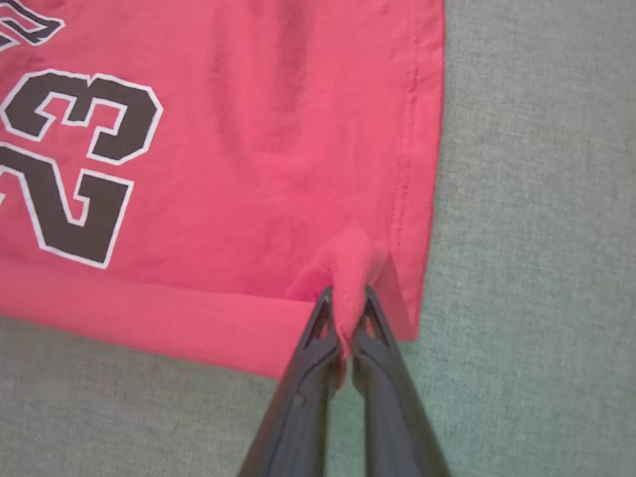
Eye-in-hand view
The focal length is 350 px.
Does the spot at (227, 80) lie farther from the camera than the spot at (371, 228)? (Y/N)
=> Y
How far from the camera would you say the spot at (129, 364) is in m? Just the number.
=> 0.159
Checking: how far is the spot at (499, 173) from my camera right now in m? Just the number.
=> 0.159
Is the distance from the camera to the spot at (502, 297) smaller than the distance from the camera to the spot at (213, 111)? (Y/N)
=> Y
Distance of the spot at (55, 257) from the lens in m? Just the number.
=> 0.168
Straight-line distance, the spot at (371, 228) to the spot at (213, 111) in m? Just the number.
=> 0.096
